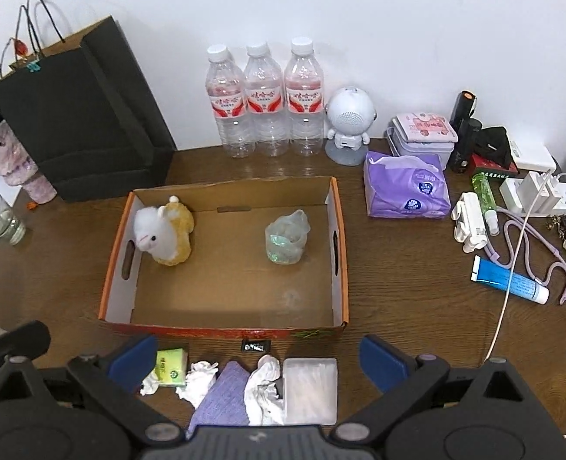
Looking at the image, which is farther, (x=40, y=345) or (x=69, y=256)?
(x=69, y=256)

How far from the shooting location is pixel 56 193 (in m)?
0.60

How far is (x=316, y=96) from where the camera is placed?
470 millimetres

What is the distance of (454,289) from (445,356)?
10.3cm

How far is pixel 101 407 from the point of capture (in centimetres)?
5.6

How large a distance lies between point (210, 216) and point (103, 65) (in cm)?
30.0

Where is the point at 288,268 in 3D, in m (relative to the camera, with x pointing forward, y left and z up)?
(0.466, -0.008, -0.055)

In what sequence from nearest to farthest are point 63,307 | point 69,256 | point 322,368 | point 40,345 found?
1. point 40,345
2. point 322,368
3. point 63,307
4. point 69,256

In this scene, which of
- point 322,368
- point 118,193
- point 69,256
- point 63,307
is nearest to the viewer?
point 322,368

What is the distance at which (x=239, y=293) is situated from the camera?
0.45 meters

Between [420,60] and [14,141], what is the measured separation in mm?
747

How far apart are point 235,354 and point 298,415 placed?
122 millimetres

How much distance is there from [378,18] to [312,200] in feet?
1.03

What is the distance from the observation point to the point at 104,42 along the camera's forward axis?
13.99 inches

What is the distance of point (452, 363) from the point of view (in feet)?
1.23

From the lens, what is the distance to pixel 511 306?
40.7cm

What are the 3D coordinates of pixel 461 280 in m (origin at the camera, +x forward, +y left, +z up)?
(0.438, -0.275, -0.071)

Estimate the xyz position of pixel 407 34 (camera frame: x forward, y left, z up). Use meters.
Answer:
(0.411, -0.198, 0.308)

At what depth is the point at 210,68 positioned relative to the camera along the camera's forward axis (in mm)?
452

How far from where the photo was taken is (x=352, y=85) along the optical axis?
1.662ft

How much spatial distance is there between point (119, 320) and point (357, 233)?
0.38 meters

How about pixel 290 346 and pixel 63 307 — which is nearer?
pixel 290 346
